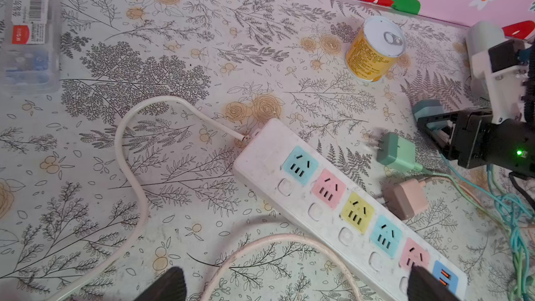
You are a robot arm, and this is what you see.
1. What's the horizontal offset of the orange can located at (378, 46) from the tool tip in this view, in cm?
right by 12.2 cm
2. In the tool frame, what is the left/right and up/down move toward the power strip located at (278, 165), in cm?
left by 2.0 cm, then down by 5.5 cm
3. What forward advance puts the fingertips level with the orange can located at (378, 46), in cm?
around 31.0 cm
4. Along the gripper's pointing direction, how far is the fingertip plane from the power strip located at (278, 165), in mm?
around 170 mm
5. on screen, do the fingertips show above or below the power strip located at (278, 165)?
below
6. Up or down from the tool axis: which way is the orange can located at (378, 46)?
up
